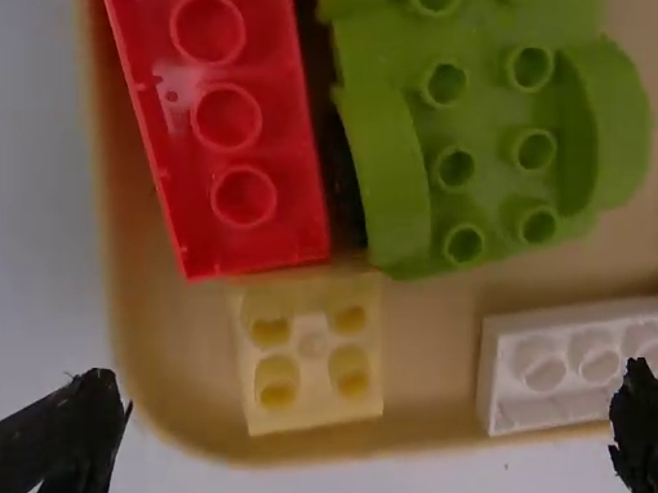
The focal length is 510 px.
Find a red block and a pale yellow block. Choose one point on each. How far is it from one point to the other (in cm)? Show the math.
Red block: pixel (217, 97), depth: about 9.4 cm
Pale yellow block: pixel (311, 352), depth: about 11.1 cm
Gap in the image plane: about 5.5 cm
Depth gap = 11.1 - 9.4 = 1.7 cm
Straight-line distance = sqrt(gap in the image plane^2 + depth gap^2) = sqrt(5.5^2 + 1.7^2) = 5.8 cm
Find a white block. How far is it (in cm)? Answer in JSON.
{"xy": [585, 358], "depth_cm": 13.8}
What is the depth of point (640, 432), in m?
0.09
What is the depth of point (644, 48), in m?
0.12
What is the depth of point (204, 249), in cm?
10.4
